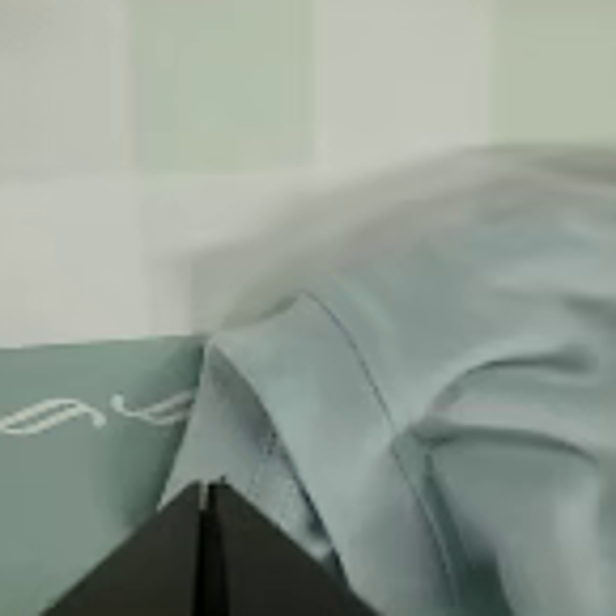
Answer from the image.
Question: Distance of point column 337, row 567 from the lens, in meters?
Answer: It's roughly 0.266 meters from the lens.

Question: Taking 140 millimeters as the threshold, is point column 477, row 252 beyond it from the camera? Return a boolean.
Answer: True

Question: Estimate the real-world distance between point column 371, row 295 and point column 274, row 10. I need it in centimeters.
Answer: They're about 7.7 centimeters apart.

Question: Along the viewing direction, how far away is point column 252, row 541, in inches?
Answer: The camera is 6.3 inches from point column 252, row 541.

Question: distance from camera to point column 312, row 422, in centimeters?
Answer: Maybe 25.5 centimeters.

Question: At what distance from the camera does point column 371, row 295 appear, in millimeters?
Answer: Looks like 260 millimeters.

